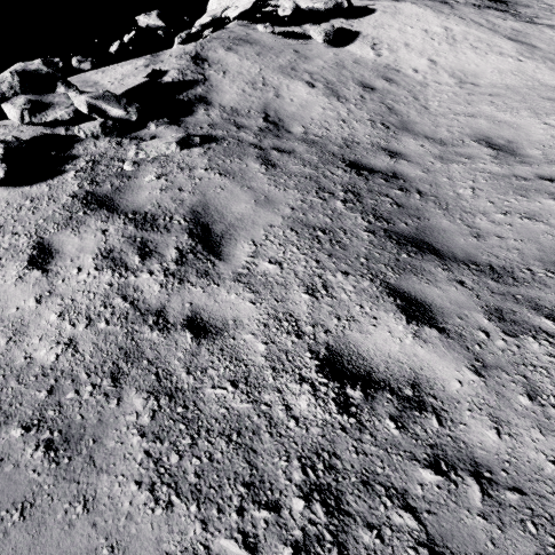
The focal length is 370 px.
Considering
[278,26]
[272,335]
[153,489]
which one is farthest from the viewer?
[278,26]

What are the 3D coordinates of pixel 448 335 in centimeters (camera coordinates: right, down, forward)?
(149, 53, 327)

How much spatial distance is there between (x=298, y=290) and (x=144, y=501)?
2240mm

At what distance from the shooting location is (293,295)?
3.63 meters

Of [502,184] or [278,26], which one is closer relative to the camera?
[502,184]

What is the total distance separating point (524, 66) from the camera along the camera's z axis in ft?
34.0

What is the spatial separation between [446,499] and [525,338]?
5.91ft

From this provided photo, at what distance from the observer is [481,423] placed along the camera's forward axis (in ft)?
8.61

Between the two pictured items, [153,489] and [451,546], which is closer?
[451,546]

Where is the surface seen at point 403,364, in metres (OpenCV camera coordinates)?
(1.02, 0.72, 3.01)

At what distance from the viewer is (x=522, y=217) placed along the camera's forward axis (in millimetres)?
5012

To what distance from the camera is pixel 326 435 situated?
2560 millimetres

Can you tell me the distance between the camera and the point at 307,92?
8603mm

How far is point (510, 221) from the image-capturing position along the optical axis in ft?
16.3

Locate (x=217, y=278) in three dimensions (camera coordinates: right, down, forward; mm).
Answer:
(-634, 23, 3841)

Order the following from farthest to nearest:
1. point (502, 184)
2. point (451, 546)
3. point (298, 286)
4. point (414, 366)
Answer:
1. point (502, 184)
2. point (298, 286)
3. point (414, 366)
4. point (451, 546)

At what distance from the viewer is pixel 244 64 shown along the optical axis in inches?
377

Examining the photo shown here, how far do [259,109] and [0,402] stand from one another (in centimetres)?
712

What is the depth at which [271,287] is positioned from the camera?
3.72 m

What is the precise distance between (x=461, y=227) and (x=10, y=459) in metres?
5.23

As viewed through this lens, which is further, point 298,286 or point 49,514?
point 298,286

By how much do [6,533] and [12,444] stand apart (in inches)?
25.2

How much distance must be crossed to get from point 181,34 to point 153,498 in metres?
16.2
